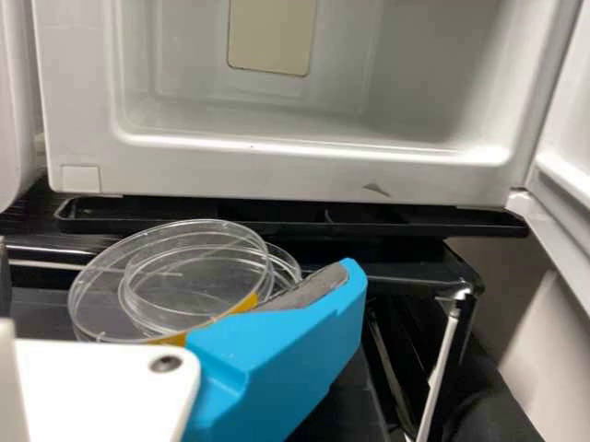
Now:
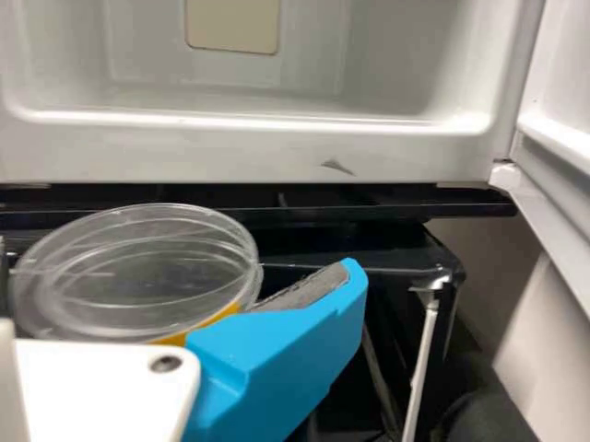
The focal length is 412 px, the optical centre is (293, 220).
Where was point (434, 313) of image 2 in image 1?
[455, 320]
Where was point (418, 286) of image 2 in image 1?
[442, 296]
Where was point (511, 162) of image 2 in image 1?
[526, 191]
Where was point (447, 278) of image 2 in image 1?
[469, 290]
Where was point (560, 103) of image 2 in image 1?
[573, 148]
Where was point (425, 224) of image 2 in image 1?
[445, 240]
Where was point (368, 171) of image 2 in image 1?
[401, 194]
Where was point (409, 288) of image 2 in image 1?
[434, 298]
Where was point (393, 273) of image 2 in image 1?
[421, 283]
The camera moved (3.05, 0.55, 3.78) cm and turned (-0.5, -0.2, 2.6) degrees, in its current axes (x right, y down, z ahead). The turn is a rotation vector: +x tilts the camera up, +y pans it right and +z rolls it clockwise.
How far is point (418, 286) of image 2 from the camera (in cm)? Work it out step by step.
Match in image 1: (442, 296)
Lens distortion: small
Corrected for the turn = (442, 296) rotated by (0.5, 0.2, -2.6) degrees = (447, 286)
Disparity in x = 447 - 418 = 29 px
Pixels from centre = 447 - 293 = 154 px
Depth = (focal length * move right - pixels from centre * move ahead) / disparity = (412 * 3.05 - 154 * 3.78) / 29 = (1256.6 - 582.12) / 29 = 674.48 / 29 = 23.3 cm
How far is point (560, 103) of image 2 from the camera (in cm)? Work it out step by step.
Match in image 1: (573, 148)
Lens distortion: small
Corrected for the turn = (573, 148) rotated by (0.5, 0.2, -2.6) degrees = (572, 131)
Disparity in y = 131 - 103 = 28 px
Pixels from centre = 131 - 220 = -89 px
Depth = (focal length * move down - pixels from centre * move ahead) / disparity = (412 * 0.55 - (-89) * 3.78) / 28 = (226.6 - (-336.42)) / 28 = 563.02 / 28 = 20.1 cm
